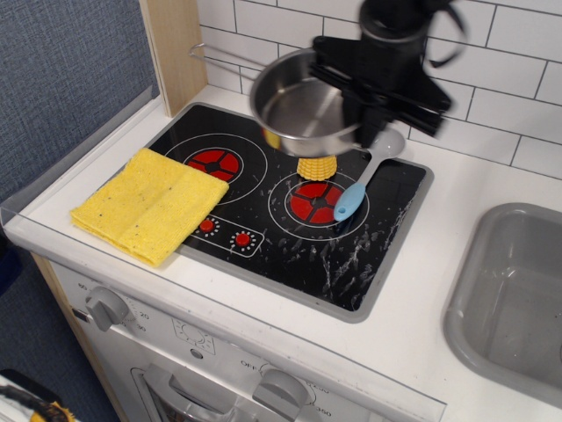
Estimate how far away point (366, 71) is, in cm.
33.8
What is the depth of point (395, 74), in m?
0.328
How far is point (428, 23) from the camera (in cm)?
33.1
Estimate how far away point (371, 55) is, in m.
0.326
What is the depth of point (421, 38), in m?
0.336
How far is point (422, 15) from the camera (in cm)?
28.7
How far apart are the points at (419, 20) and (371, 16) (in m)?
0.027
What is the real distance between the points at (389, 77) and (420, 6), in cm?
5.2
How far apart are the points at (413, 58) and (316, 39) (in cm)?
6.5
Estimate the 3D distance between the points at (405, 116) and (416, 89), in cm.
2.3
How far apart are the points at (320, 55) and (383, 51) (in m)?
0.062
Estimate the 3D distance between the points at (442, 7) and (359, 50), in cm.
5.6
